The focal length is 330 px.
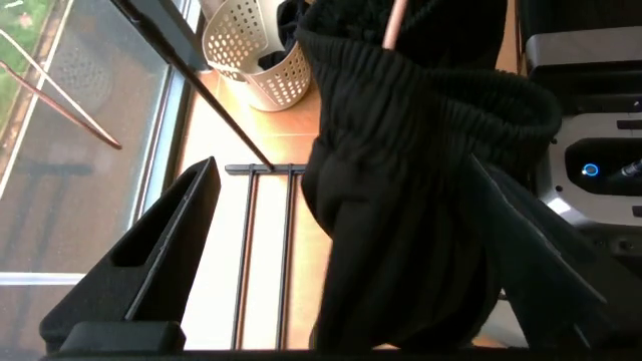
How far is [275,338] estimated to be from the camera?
3.728 ft

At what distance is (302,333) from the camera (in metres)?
1.129

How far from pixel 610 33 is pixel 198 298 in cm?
131.6

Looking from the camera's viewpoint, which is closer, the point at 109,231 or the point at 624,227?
the point at 624,227

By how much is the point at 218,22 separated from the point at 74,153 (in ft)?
2.308

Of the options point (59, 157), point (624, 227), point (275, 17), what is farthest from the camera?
point (275, 17)

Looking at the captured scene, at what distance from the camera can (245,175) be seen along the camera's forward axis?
135.7 centimetres

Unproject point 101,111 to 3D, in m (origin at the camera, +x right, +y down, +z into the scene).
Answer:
(-0.773, -0.247, 1.163)

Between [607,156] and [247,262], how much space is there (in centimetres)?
110.2

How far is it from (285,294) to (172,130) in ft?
2.825

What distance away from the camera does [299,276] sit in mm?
1195

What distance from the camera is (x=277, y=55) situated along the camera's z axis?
1489 millimetres

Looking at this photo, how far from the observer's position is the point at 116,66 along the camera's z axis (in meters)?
1.237

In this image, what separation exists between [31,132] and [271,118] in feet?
2.660

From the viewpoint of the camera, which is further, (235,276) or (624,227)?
(235,276)

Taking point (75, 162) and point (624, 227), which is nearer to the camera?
point (624, 227)

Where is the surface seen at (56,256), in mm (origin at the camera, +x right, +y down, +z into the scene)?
(-792, 228, 984)

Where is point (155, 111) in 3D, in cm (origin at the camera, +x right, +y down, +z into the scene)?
(-72.4, -30.9, 145.7)

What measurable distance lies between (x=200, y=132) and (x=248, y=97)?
332 mm

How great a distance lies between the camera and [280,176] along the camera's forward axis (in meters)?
1.334

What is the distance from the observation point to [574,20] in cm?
43.5

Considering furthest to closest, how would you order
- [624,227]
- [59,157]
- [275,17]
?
[275,17]
[59,157]
[624,227]

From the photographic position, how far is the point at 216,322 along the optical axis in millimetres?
1189
